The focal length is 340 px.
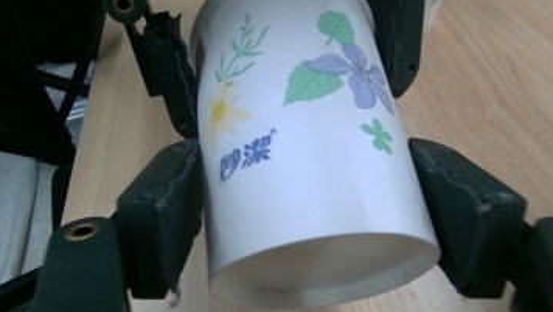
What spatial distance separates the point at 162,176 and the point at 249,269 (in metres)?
0.026

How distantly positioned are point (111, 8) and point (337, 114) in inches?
2.65

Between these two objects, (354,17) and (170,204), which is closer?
(170,204)

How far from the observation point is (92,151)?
0.887 feet

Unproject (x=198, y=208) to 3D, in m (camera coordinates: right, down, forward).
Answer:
(-0.019, 0.013, 0.081)

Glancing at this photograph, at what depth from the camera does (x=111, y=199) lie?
0.240 metres

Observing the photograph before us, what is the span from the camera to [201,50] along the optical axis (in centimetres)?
9.6

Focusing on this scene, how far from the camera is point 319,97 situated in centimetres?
7.5

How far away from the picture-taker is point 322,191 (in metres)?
0.065

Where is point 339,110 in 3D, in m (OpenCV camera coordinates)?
(0.014, -0.010, 0.074)

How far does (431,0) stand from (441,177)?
0.796ft

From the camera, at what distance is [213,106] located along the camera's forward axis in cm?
8.6

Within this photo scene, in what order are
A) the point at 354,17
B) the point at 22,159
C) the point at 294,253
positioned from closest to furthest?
1. the point at 294,253
2. the point at 354,17
3. the point at 22,159

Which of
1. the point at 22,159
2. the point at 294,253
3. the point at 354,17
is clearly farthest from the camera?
the point at 22,159

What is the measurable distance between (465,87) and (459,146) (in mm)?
57

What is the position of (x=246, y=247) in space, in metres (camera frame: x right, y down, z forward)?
(-0.006, 0.018, 0.067)

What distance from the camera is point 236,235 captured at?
68 mm

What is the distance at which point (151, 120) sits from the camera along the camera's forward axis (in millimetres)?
280

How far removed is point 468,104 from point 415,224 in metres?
0.210

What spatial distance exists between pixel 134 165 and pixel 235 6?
0.651ft

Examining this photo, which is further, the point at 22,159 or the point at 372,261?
the point at 22,159

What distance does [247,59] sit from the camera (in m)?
0.081
